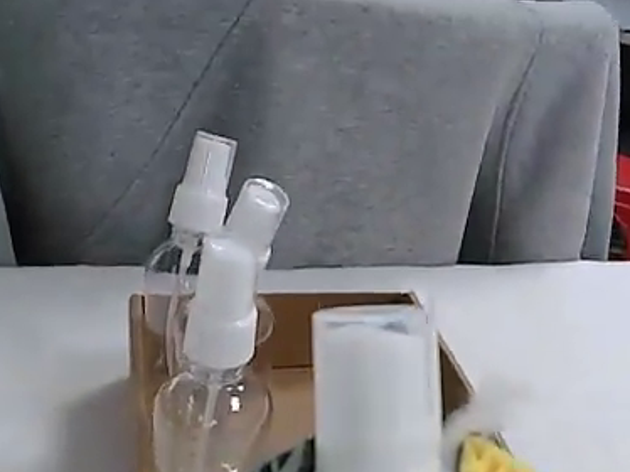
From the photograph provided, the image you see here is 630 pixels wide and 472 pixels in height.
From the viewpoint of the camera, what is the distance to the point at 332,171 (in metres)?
0.528

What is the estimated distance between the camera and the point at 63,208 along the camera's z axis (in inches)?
20.78

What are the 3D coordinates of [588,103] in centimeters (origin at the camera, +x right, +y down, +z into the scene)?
(19.9, -9.7, 54.6)

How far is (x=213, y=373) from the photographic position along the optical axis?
279 millimetres

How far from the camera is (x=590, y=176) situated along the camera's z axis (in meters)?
0.560

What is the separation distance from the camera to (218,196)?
34.3cm

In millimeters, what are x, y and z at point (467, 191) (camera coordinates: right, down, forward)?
(113, -34, 561)

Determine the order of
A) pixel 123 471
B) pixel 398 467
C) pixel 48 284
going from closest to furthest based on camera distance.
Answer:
pixel 398 467 < pixel 123 471 < pixel 48 284

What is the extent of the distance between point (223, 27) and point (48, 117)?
122 millimetres

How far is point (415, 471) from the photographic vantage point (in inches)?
4.17

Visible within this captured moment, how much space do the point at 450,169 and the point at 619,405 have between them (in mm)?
216

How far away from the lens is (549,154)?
0.571 m

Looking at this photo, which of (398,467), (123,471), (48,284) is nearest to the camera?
(398,467)

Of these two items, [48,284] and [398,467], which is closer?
[398,467]

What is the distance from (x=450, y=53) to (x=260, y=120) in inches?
5.31

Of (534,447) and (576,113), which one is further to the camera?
(576,113)

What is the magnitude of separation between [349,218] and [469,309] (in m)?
0.109

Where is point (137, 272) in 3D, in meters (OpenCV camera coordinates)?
(-0.110, 0.023, 0.492)

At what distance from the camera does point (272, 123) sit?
1.657ft

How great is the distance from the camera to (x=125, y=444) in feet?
1.185

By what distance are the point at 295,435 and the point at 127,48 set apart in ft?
0.830

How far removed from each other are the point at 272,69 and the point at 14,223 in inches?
7.83

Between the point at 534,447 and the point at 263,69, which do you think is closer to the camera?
the point at 534,447
